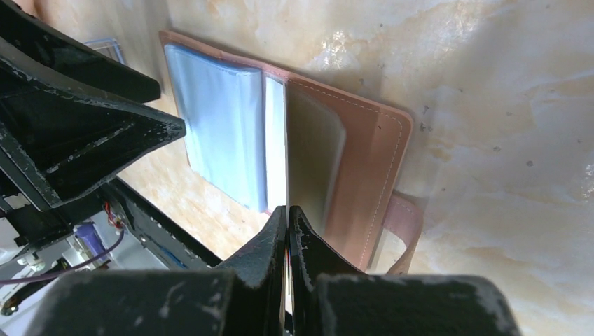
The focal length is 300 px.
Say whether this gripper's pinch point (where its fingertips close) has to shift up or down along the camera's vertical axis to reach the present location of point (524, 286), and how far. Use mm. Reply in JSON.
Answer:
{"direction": "down", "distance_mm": 25}

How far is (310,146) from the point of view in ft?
0.493

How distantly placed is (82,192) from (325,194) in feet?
0.431

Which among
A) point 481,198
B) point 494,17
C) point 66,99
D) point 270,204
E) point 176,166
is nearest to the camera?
point 494,17

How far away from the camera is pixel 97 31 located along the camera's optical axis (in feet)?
0.801

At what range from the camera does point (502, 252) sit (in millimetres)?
115

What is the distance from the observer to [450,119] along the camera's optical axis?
0.104 metres

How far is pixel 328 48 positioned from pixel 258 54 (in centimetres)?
4.0

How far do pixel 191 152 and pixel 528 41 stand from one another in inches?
7.95

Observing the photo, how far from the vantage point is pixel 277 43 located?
0.441 feet

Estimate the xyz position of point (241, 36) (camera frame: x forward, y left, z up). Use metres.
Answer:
(0.146, 0.027, 0.065)

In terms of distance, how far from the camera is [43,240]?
0.449 m

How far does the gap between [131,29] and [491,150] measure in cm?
22.9

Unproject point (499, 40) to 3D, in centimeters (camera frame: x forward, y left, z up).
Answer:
(8.4, -5.7, 3.6)

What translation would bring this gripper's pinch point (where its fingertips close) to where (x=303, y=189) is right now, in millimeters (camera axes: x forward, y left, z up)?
(19, -8, 10)

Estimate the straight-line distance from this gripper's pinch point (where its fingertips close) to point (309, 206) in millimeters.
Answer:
25

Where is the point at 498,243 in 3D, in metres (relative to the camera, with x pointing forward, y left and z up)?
(0.114, -0.077, -0.028)

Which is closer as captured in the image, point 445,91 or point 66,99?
point 445,91

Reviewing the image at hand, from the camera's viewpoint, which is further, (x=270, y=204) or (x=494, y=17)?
(x=270, y=204)

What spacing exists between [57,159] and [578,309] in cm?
23.3

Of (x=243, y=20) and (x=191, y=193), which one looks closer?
(x=243, y=20)

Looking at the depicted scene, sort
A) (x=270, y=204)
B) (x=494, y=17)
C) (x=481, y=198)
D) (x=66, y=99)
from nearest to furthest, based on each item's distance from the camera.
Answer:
(x=494, y=17), (x=481, y=198), (x=66, y=99), (x=270, y=204)

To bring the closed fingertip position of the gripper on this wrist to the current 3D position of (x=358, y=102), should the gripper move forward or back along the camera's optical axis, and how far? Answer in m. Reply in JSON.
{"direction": "back", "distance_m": 0.026}

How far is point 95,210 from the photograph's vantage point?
51.8cm

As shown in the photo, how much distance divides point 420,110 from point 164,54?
168 mm

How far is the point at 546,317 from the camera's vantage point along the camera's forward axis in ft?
0.385

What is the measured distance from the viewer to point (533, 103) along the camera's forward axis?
0.087 meters
